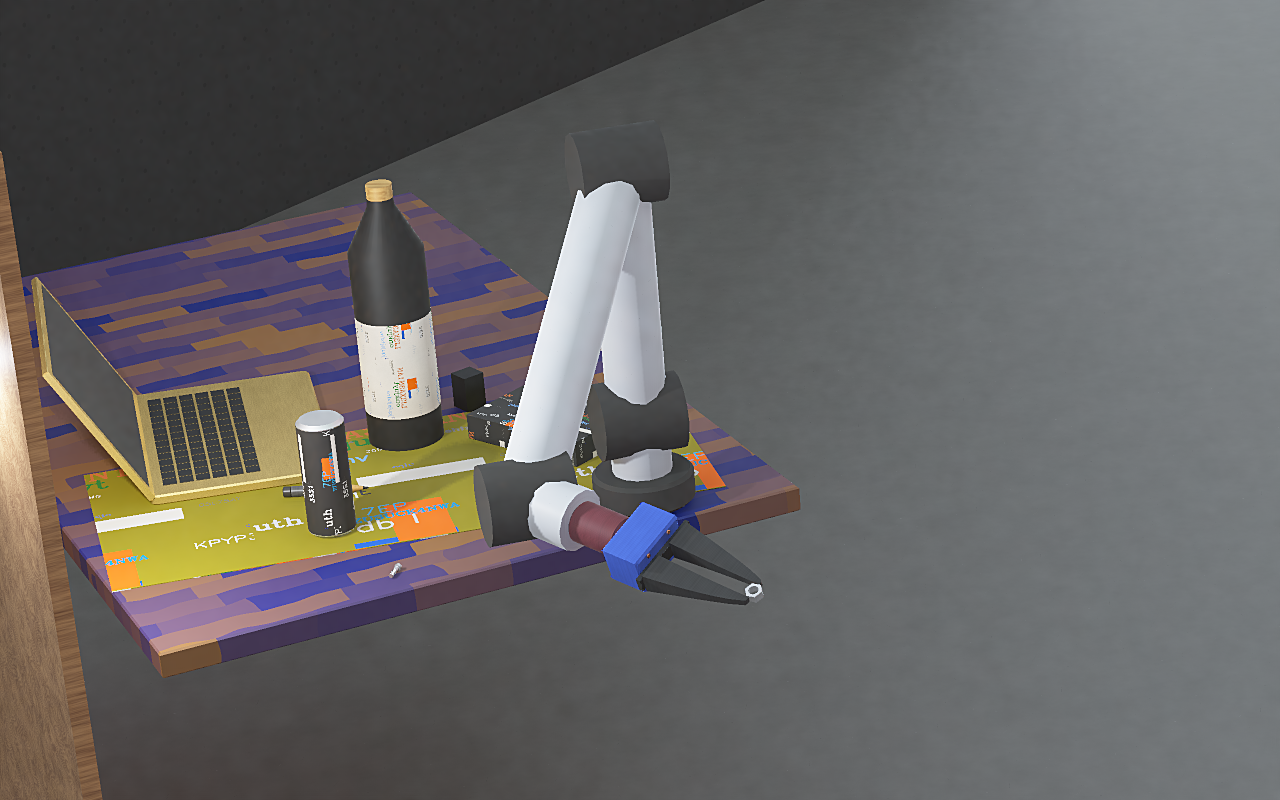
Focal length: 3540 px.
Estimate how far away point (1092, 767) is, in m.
4.680
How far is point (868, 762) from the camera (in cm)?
474.0
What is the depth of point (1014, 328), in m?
6.128
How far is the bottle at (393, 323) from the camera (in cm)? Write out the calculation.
Actual size ≈ 31.9 cm
Opposite edges: (377, 180), (408, 450)
Apparent size = sqrt((408 - 377)^2 + (450 - 180)^2) = 272 px
Distance = focal length * actual size / apparent size = 3540 * 31.9 / 272 = 415.2 cm
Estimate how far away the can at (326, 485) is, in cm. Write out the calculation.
Actual size ≈ 14.2 cm
Opposite edges: (318, 410), (333, 537)
Apparent size = sqrt((333 - 318)^2 + (537 - 410)^2) = 128 px
Distance = focal length * actual size / apparent size = 3540 * 14.2 / 128 = 392.7 cm
